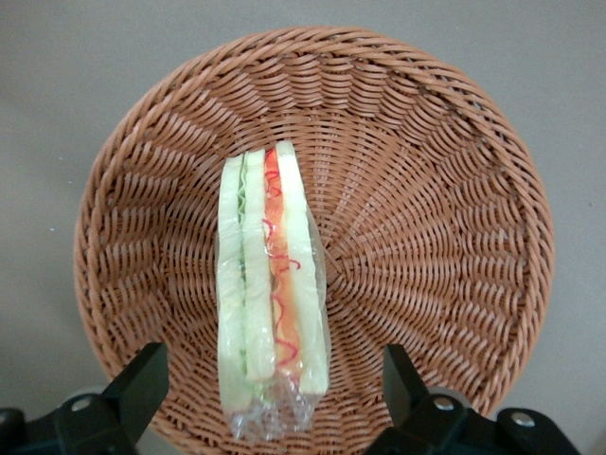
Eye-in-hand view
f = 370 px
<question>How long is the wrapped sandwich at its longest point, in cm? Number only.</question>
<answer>15.6</answer>
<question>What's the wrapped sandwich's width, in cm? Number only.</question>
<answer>5.3</answer>
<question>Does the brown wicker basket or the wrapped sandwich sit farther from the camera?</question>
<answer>brown wicker basket</answer>
